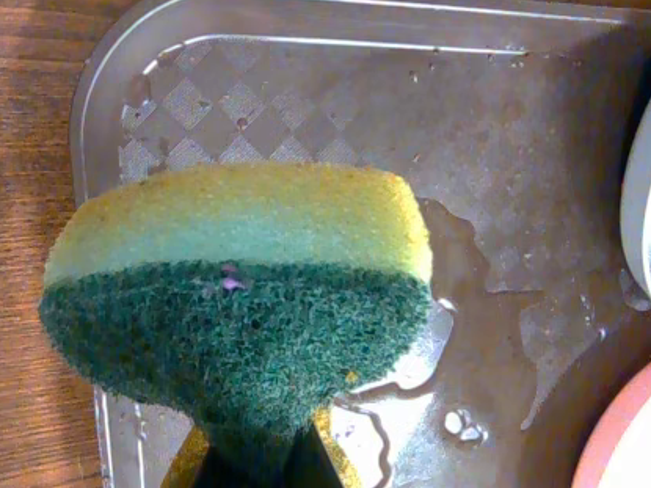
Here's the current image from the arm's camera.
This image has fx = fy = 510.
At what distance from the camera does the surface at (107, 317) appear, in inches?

2.5 inches, roughly.

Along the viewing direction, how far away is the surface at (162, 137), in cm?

Approximately 16.1 centimeters.

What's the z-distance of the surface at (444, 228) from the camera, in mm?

The camera is 213 millimeters from the surface at (444, 228).

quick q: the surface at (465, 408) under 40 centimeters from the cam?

Yes.

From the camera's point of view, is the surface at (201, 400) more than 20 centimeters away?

No.

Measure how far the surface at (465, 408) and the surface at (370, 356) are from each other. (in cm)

About 19.3 centimeters.

